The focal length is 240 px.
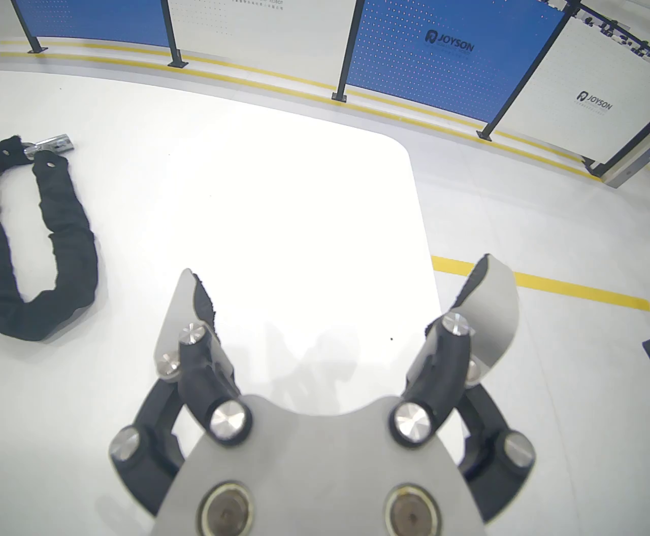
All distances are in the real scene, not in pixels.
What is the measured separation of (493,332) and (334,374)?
152 millimetres

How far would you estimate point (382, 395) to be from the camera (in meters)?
0.20

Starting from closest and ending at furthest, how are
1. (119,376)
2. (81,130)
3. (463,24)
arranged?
(119,376), (81,130), (463,24)

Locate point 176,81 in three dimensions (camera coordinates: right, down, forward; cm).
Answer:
(-115.9, -137.2, 179.9)

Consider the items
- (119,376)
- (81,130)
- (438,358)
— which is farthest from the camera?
(81,130)

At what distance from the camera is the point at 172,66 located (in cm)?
189.5

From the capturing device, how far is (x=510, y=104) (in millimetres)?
1823

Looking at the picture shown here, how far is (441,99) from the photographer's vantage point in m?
1.91

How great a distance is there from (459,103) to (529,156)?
80.4cm

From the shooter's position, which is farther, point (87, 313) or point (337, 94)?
point (337, 94)

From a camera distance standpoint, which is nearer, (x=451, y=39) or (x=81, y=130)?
(x=81, y=130)

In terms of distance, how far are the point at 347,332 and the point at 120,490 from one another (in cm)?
19.8

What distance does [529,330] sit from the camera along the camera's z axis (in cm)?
111.7

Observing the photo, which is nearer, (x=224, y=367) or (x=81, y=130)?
(x=224, y=367)

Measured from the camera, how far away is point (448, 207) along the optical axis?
1.50m

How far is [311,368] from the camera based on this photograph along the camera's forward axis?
20.5 centimetres

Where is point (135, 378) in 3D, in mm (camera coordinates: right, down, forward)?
(-146, 93, 178)

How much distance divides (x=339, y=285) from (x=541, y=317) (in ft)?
4.67

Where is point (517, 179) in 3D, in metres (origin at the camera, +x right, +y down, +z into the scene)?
(1.460, -0.597, 1.802)

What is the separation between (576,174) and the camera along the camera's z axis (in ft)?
6.72

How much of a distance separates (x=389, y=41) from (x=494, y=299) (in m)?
2.24

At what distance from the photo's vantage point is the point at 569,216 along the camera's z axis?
1.67 m

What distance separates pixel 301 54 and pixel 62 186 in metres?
2.19
